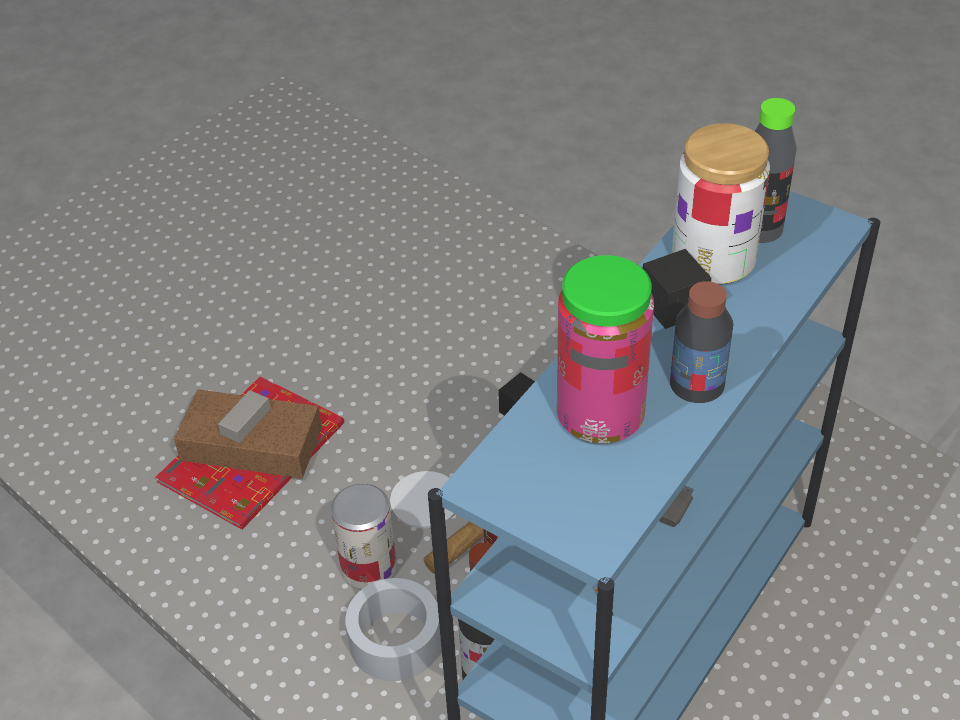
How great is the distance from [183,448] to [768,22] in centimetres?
259.3

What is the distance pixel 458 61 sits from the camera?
12.266 ft

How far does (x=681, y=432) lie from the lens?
3.827 feet

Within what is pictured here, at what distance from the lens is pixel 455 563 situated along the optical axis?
1.66 metres

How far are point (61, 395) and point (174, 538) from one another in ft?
1.00

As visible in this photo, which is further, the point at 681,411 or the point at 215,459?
the point at 215,459

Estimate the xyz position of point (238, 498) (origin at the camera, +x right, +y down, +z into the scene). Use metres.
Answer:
(-0.297, 0.171, 1.724)

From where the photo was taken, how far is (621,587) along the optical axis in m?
1.25

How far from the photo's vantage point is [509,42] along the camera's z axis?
12.449 ft

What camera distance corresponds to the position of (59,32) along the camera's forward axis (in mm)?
3895

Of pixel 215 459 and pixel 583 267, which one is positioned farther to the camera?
pixel 215 459

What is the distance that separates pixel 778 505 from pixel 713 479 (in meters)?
0.20

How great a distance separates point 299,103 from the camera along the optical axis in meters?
2.32

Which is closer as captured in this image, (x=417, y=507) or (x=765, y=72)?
(x=417, y=507)

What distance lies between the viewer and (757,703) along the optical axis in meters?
1.52

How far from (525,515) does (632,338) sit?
0.545 ft

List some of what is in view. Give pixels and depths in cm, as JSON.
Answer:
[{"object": "box", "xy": [262, 446], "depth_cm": 172.5}]

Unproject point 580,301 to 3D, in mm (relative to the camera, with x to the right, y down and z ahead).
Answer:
(76, -44, 1061)
